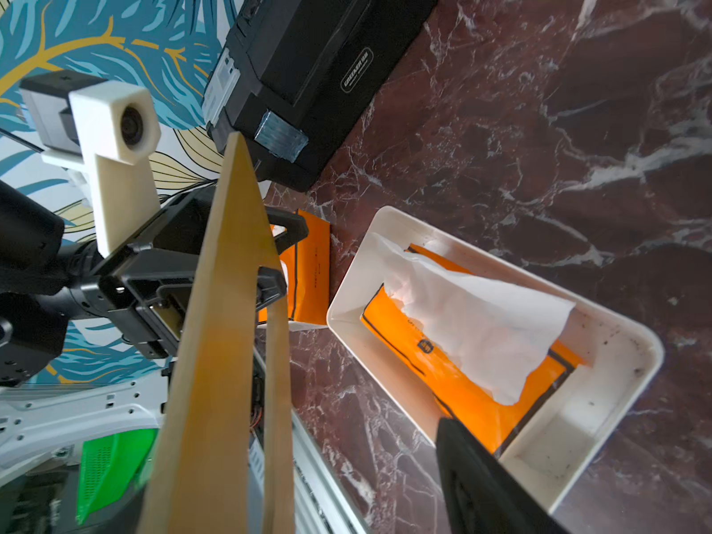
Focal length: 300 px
Between the tissue box at column 481, row 405 and point column 216, row 121, the one that comes first in depth is the tissue box at column 481, row 405.
The Euclidean distance from the tissue paper at column 479, row 319 to point column 332, row 317 measures fifteen centimetres.
From where the picture was taken, the tissue paper at column 479, row 319 is about twenty-three centimetres away.
Comparing how far point column 665, row 50 and point column 370, row 487 are from the camera, the farther is point column 370, row 487.
The distance between the lens and point column 37, row 258 is seventeen centimetres.
